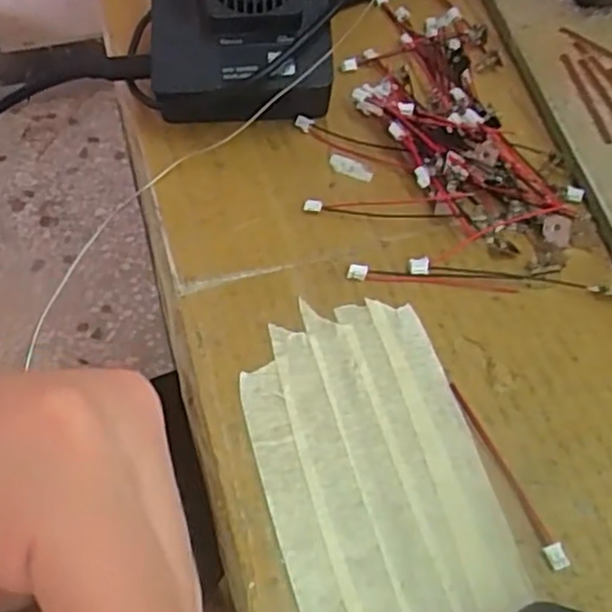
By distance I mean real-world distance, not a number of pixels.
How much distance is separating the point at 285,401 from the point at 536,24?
0.781 feet

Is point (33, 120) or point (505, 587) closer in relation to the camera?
point (505, 587)

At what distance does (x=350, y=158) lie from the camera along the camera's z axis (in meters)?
0.314

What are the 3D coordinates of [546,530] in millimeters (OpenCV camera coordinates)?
(73, 68, 231)

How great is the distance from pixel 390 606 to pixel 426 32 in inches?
10.65

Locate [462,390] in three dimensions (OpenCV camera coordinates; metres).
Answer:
(0.054, 0.029, 0.258)

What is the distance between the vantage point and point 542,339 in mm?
268

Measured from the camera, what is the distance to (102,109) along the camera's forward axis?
142.7cm

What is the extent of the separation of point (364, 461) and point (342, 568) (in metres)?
0.034

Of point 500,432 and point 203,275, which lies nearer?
point 500,432

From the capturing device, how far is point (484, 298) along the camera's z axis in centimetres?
27.8

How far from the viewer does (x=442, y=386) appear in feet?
0.845

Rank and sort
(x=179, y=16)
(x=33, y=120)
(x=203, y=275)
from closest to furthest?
(x=203, y=275), (x=179, y=16), (x=33, y=120)

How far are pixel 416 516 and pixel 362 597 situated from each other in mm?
30

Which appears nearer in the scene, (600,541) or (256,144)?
(600,541)

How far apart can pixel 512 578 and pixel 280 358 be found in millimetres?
99

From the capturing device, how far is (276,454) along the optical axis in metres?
0.242

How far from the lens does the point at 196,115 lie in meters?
0.315

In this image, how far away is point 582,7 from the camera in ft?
1.195

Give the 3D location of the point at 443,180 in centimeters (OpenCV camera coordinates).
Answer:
(5.6, -5.1, 29.5)

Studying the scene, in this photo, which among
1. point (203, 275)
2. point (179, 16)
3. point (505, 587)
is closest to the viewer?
point (505, 587)

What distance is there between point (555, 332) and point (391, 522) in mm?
94

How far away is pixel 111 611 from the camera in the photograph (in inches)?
4.76
